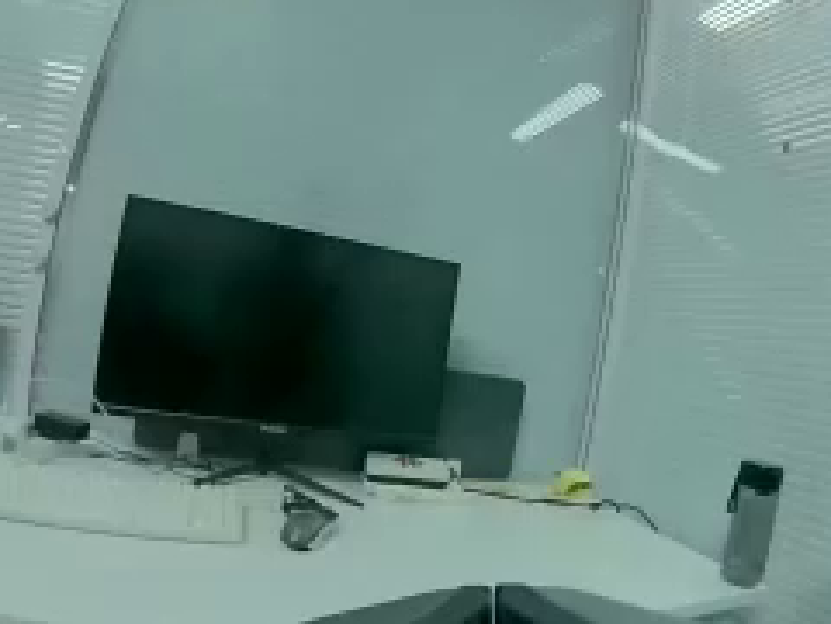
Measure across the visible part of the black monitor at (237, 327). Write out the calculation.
True span ≈ 61.6 cm
Opposite edges: (108, 301), (447, 371)
Span in pixels = √((447 − 108)² + (371 − 301)²) = 346 px
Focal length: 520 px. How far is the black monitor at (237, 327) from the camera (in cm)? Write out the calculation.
Depth = focal length × true span ÷ span in pixels = 520 × 61.6 ÷ 346 = 92.6 cm
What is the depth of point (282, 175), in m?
1.002
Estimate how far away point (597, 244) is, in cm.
133.6
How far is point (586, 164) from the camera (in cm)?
131.3
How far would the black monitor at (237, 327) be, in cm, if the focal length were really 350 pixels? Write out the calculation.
Depth = focal length × true span ÷ span in pixels = 350 × 61.6 ÷ 346 = 62.3 cm
